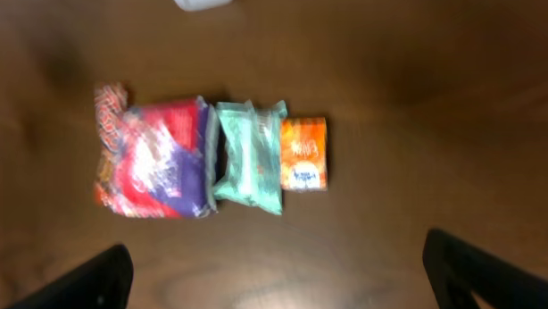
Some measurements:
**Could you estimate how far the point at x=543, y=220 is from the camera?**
Around 27.9 centimeters.

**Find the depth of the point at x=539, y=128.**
The depth is 29.2 centimeters.

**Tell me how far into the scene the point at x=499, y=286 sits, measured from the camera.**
Its depth is about 6.5 centimeters.

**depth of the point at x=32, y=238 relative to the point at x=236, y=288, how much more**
8.5 centimeters, approximately.

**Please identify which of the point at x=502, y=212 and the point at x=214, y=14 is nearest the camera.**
That's the point at x=502, y=212.

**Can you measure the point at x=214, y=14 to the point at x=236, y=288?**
It comes to 36.8 centimeters.

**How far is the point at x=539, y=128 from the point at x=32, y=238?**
Close to 66.3 centimeters.

